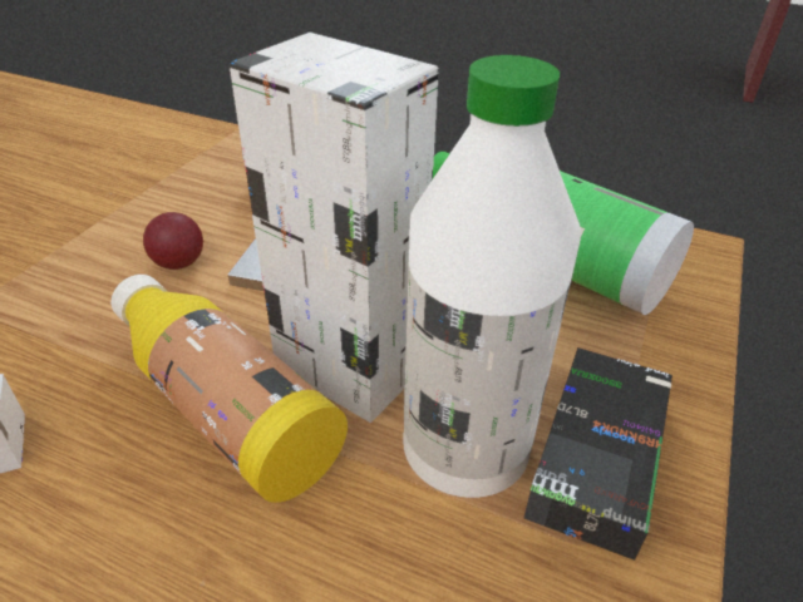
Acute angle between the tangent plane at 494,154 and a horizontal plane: 63°
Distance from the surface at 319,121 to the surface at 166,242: 215 millimetres
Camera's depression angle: 40°
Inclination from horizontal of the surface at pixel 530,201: 63°
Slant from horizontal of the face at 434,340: 90°
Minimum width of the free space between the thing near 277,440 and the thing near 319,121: 11 millimetres
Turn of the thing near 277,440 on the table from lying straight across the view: 45°
